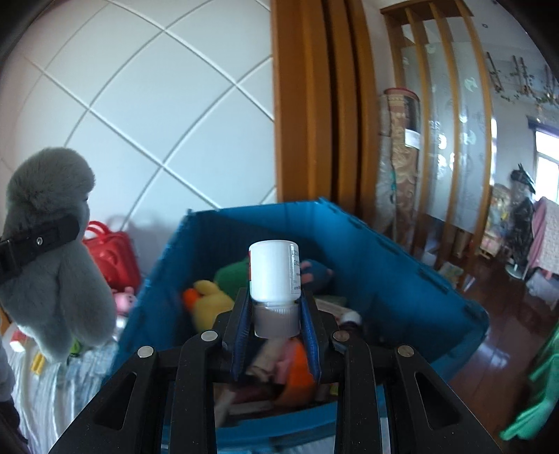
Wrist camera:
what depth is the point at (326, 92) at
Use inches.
about 26.4 inches

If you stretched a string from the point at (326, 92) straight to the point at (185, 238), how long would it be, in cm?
about 71.6 centimetres

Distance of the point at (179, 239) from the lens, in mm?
about 405 millimetres

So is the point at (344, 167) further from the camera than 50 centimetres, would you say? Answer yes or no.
yes

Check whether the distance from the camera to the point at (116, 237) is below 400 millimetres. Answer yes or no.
no

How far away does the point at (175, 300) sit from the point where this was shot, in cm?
about 31.4 centimetres

